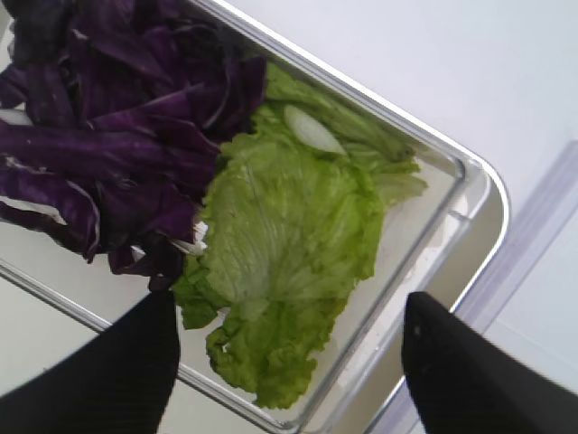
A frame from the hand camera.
Tell me the distance from the viewpoint to the point at (396, 176). Measure in centimeters. Round it. 19
Tell me the distance from the viewpoint to the point at (94, 268). Measure in centimeters. Round it. 23
Tell me the distance from the viewpoint to the point at (439, 61). Measure in centimeters. Round it. 20
Tell me the distance from the viewpoint to the point at (122, 353). Measure in centimeters. Round it. 9
Tell me the distance from the viewpoint to the point at (109, 275). Measure in centimeters. Round it. 23
